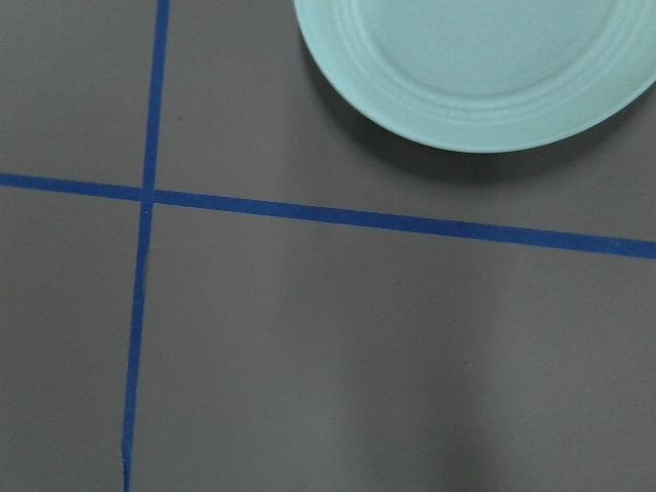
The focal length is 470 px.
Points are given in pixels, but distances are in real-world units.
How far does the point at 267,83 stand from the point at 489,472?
300mm

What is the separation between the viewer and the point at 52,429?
0.38 m

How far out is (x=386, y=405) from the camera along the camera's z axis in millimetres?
320

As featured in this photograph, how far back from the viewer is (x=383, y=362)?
319 mm

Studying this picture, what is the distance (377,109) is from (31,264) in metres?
0.30

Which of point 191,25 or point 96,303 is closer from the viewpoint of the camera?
point 191,25

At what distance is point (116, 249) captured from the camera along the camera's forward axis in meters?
0.36

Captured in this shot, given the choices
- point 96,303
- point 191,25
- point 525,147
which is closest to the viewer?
point 525,147

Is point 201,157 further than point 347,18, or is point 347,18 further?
point 201,157

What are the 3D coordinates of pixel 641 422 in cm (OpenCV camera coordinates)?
(19.0, 10.9, 28.6)

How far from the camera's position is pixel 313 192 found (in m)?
0.33

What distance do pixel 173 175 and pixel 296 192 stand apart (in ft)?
0.31

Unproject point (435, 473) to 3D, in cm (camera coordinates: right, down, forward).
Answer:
(7.1, 15.2, 31.4)

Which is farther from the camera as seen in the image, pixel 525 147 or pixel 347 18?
pixel 347 18

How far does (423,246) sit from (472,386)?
96 millimetres

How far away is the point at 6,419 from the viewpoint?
389 millimetres

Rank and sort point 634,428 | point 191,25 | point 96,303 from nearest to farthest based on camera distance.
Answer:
point 634,428 → point 191,25 → point 96,303

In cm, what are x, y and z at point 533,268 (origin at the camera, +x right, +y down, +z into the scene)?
(12.9, 1.5, 29.6)

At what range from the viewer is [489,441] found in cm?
30.6

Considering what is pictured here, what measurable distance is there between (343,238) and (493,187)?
10.2 cm

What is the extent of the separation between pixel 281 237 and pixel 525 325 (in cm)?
17.0

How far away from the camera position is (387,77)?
0.30 meters

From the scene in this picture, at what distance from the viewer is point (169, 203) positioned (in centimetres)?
34.9
